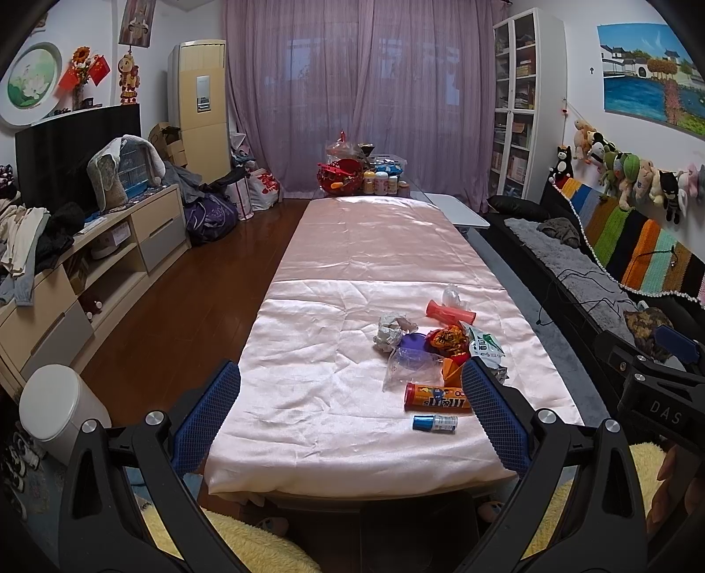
I want the one farther from the camera, the spot at pixel (528, 348) or the spot at pixel (495, 70). Tell me briefly.
=> the spot at pixel (495, 70)
Which lies at the greater depth: the spot at pixel (481, 307) or the spot at pixel (468, 128)? Tell me briefly.
=> the spot at pixel (468, 128)
Is the spot at pixel (307, 331) farther from the camera than the spot at pixel (550, 245)? (yes/no)
=> no
